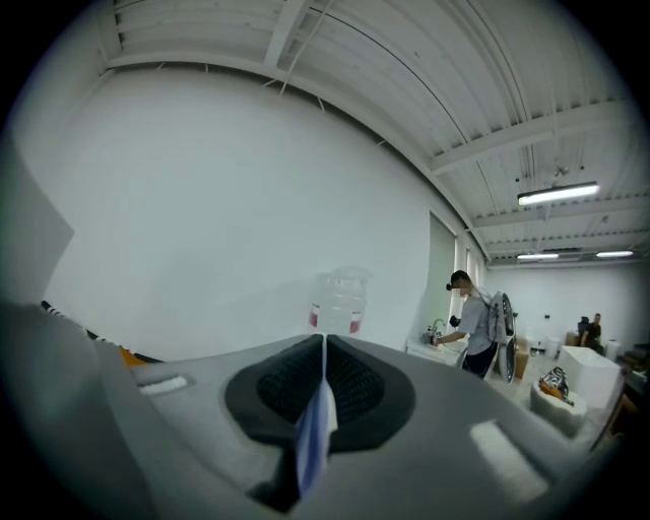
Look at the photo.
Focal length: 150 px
camera range to pixel <435, 200>	184 cm
camera range to pixel <327, 293>	68 cm
camera range to pixel <203, 334>	64 cm
camera range to pixel <462, 261>	261 cm
